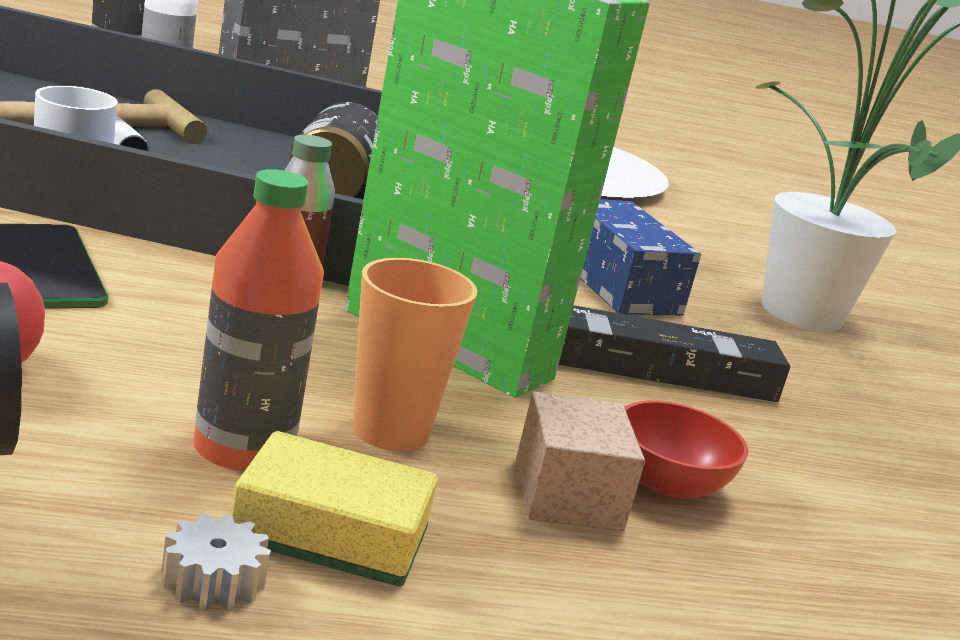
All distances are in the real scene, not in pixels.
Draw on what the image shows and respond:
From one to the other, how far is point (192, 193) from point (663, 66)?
1.464m

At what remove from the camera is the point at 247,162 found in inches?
50.45

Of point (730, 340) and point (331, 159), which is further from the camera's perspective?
point (331, 159)

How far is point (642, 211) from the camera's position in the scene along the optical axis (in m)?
1.196

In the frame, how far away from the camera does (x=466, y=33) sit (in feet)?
2.841

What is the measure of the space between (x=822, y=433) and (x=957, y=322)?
402 mm

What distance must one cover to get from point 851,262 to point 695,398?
0.858ft

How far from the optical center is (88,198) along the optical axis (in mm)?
1035

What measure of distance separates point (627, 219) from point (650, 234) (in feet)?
0.122

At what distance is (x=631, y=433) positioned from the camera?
779 millimetres

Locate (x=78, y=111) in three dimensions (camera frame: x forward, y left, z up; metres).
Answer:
(1.071, 0.353, 0.184)

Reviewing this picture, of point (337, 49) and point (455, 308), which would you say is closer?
point (455, 308)

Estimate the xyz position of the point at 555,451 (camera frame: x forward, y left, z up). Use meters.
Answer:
(0.743, -0.046, -0.080)

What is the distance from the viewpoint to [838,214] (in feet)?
3.821

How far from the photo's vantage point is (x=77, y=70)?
1395mm

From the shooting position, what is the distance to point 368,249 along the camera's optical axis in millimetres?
965

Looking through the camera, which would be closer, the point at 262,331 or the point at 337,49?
the point at 262,331
